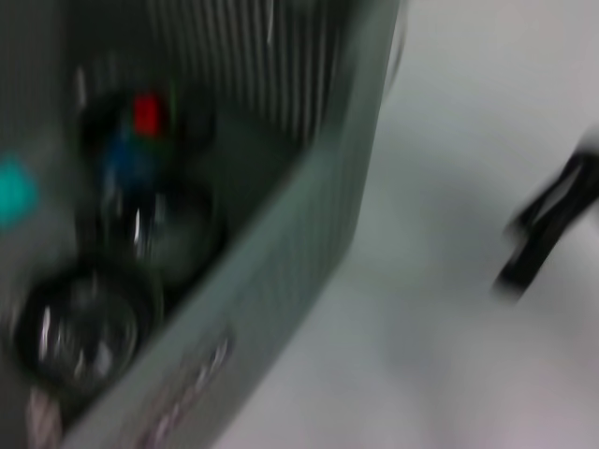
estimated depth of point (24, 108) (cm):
40
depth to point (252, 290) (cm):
25
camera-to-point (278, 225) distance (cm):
22
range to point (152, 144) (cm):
41
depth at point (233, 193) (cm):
41
